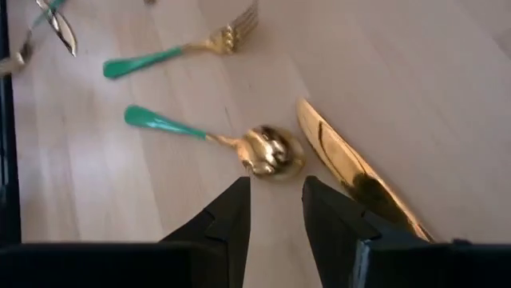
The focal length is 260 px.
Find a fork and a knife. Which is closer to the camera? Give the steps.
Fork: pixel (226, 39), depth ~ 19.7 cm
Knife: pixel (370, 191), depth ~ 14.0 cm
Depths: 14.0 < 19.7
Closer: knife
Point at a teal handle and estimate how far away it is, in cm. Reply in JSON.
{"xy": [117, 67], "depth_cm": 24.8}
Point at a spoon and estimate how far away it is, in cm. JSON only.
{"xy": [268, 149], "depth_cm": 15.4}
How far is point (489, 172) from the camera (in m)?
0.122
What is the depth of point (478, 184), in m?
0.123
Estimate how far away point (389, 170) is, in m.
0.140
